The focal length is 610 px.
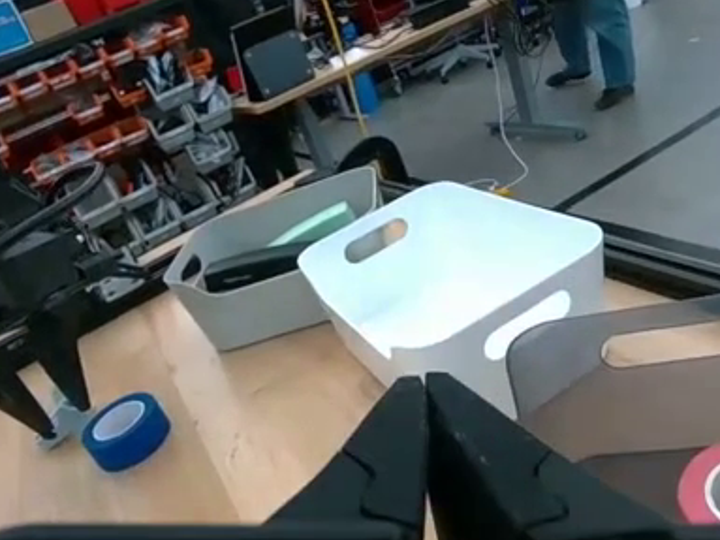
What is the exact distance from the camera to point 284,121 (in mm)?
2509

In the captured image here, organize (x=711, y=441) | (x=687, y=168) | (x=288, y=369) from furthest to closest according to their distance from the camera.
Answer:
1. (x=687, y=168)
2. (x=288, y=369)
3. (x=711, y=441)

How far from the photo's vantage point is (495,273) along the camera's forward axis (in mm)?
461

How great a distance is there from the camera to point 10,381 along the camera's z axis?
393 mm

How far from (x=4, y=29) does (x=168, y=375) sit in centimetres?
189.8

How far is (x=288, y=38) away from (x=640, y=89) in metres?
1.909

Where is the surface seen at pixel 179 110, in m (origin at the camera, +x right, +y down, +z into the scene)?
(-0.641, -0.565, 2.191)

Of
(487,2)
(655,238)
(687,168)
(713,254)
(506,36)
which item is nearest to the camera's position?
(713,254)

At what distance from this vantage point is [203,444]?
1.422 ft

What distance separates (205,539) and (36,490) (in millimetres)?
509

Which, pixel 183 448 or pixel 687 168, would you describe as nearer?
pixel 183 448

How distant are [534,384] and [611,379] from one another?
0.125 ft

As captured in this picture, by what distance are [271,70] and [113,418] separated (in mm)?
1977

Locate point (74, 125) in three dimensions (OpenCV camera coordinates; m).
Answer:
(-0.992, -0.500, 2.133)

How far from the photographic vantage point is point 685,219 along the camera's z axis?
198.9 centimetres

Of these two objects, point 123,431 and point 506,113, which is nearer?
point 123,431

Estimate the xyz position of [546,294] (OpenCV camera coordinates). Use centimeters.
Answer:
(9.7, 1.3, 31.8)

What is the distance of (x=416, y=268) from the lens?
1.621ft

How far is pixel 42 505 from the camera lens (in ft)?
1.437

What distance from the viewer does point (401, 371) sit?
331 mm

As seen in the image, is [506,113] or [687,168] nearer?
[687,168]

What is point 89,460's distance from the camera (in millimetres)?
468

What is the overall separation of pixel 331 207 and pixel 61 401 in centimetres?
29.7
